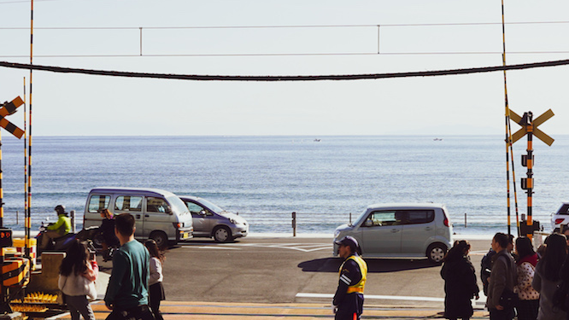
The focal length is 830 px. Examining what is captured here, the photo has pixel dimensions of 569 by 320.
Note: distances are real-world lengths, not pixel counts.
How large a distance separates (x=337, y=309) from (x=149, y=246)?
4292 millimetres

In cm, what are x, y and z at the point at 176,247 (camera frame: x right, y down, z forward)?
(-384, 317, 2992)

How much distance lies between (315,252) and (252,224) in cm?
2741

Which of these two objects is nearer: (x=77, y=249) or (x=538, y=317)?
(x=538, y=317)

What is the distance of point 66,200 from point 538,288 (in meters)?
75.1

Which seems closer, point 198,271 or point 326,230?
point 198,271

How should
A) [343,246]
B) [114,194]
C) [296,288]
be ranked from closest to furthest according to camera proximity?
[343,246] → [296,288] → [114,194]

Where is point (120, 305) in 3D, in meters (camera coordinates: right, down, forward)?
(-1.53, 1.38, 7.88)

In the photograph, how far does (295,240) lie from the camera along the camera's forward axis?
108 ft

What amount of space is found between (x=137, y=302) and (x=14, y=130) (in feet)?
30.5

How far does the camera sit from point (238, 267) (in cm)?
2448

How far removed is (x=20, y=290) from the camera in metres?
17.1

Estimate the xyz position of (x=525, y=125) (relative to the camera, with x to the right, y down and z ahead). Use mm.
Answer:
(4797, -681, 16202)

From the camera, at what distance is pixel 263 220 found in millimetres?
59713

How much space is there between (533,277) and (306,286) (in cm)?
1185

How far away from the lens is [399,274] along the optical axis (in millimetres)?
23635

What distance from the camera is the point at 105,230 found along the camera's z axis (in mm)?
20290

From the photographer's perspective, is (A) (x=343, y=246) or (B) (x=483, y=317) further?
(B) (x=483, y=317)

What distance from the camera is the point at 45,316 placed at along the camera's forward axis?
53.9 feet

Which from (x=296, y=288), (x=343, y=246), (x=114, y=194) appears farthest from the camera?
(x=114, y=194)

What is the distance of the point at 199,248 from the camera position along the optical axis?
29606mm

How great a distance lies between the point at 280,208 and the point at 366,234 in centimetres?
4712

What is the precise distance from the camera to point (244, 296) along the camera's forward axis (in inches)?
777
